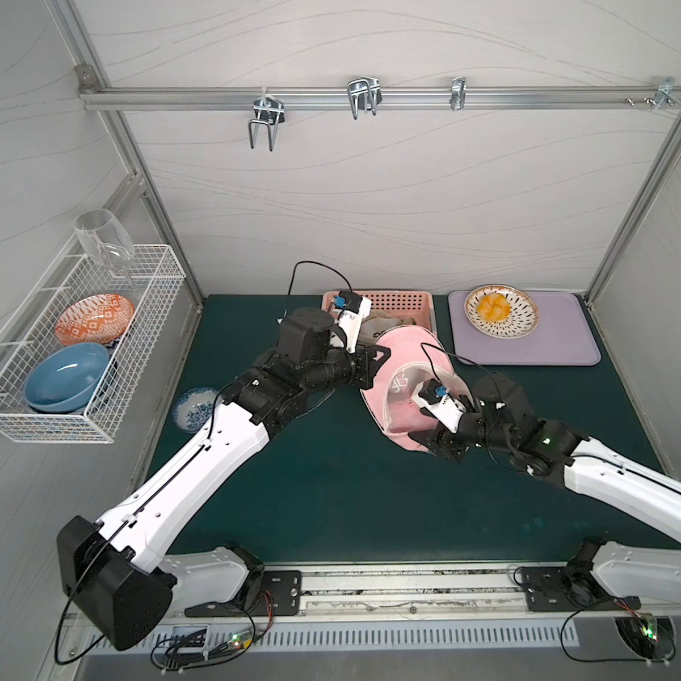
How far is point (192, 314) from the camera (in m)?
1.246
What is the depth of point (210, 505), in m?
0.471
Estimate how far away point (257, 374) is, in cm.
53.8
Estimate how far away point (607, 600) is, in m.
0.644
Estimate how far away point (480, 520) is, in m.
0.836
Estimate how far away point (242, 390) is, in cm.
51.4
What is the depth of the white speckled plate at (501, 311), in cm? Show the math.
Physical size ≈ 20.1 cm
Edges: (465, 311), (537, 311)
Size in pixels = 537 − 465 = 72 px
Focal length ≈ 420 px
Depth = focal length × physical size / size in pixels = 420 × 20.1 / 72 = 117.2 cm
